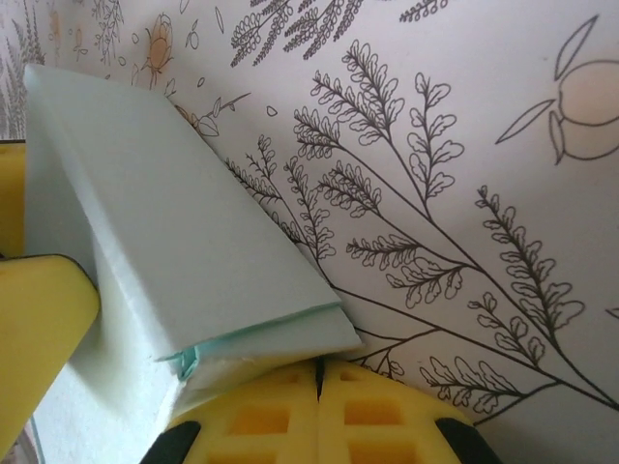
[request] Measure the straight-line distance from the point at column 543, row 362 to the point at column 507, row 158. (Unit: cm) No need to be exact. Number only.
[reply] 3
[request] From the camera, how far is the point at column 258, row 186? (Unit: cm) No need to be exact. Number only.
[reply] 10
[request] Kindly provide the distance between the point at column 317, row 153 and the point at column 230, row 410. (Unit: cm) No need to be exact. Number only.
[reply] 6
[request] Is it the case that the point at column 518, row 295 is closer to the camera than the point at column 317, row 153?
[reply] Yes
